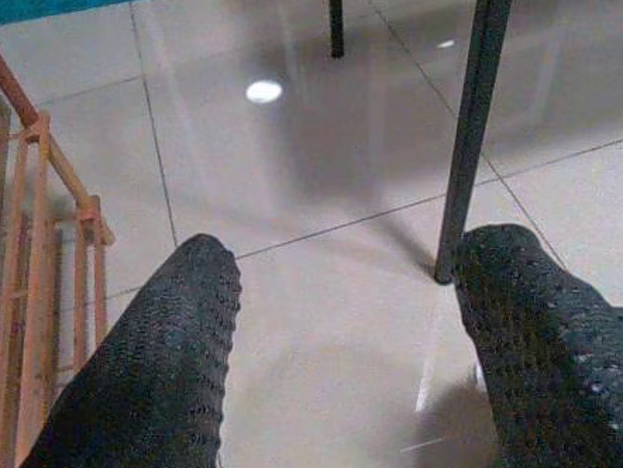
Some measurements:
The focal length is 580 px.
When you look at this picture and think about how far things are from the camera, which would you say is nearer, the spot at (151,92) or the spot at (112,434)?
spot at (112,434)

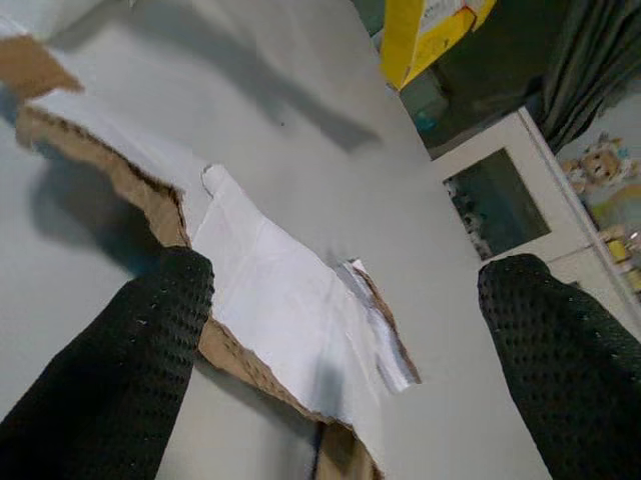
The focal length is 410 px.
When you look at this picture and think about how far things are from the camera, which would you say is nearer, the spot at (614,209) or the spot at (533,284)?
spot at (533,284)

